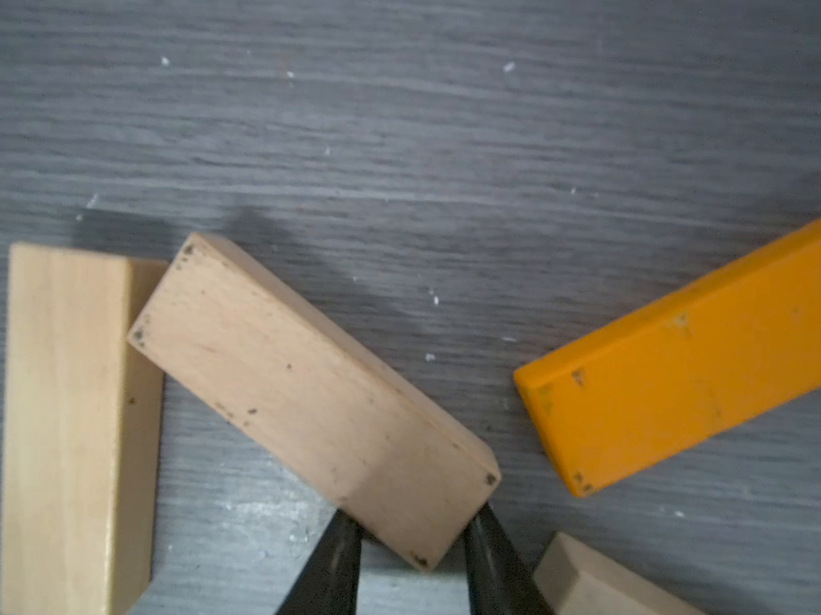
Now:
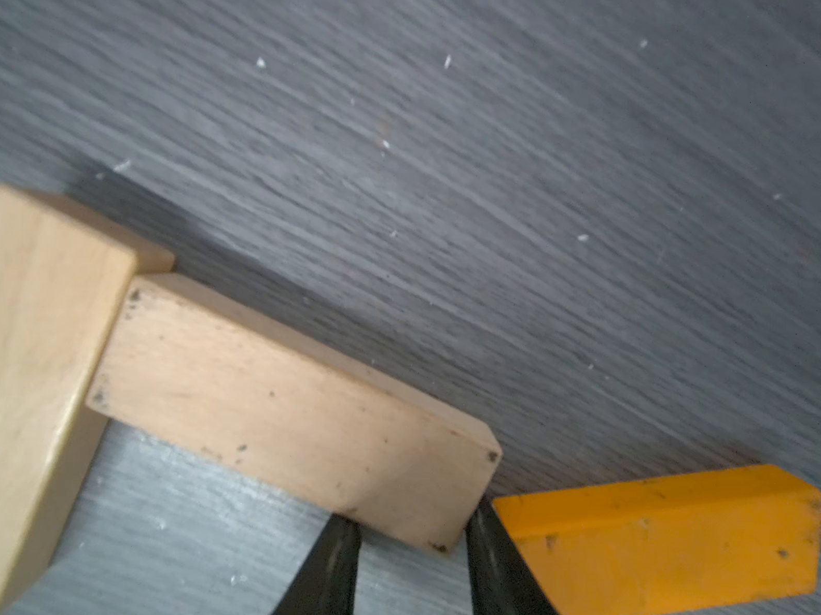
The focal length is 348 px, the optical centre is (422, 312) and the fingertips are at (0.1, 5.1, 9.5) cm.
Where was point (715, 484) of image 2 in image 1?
[767, 254]
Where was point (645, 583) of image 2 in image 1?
[712, 388]
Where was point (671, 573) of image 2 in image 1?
[742, 366]
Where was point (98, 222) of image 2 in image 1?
[91, 248]
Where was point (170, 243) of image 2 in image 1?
[148, 248]
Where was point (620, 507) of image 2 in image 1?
[651, 317]
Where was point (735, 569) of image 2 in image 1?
out of view
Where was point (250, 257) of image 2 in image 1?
[216, 231]
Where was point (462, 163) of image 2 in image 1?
[364, 56]
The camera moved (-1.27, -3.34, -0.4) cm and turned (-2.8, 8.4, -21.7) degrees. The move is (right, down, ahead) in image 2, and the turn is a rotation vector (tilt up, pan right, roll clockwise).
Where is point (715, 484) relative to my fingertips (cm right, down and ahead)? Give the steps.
Match in image 1: (767, 254)
Lens distortion: small, but non-square pixels can throw off triangulation
Estimated depth: about 9.8 cm
Right of the camera: about 8.3 cm
Down from the camera: about 4.5 cm
Offset = (right, down, depth) - fingertips = (8.3, 4.5, 9.8) - (0.1, 5.1, 9.5) = (8.2, -0.6, 0.3) cm
Is that point where the fingertips would close? no
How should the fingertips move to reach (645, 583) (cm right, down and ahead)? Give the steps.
Match in image 1: (712, 388)
Lens distortion: small, but non-square pixels can throw off triangulation
Estimated depth: about 9.0 cm
Right of the camera: about 5.8 cm
Down from the camera: about 6.6 cm
Offset = (right, down, depth) - fingertips = (5.8, 6.6, 9.0) - (0.1, 5.1, 9.5) = (5.7, 1.5, -0.5) cm
Is that point where the fingertips would close? no
